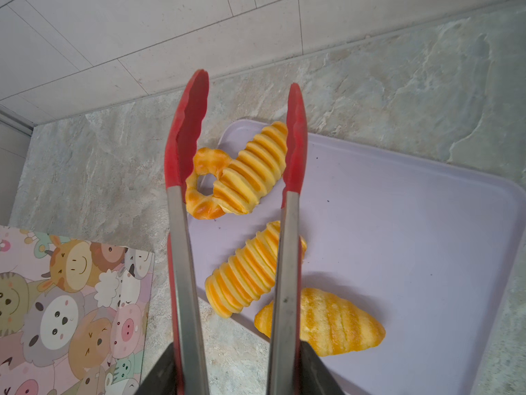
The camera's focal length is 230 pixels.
Compared with the lilac tray at column 413, row 228, the jaws are further to the left in the image.
Carrying the lilac tray at column 413, row 228 to the striped golden loaf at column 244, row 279 means a horizontal move to the left in the frame.
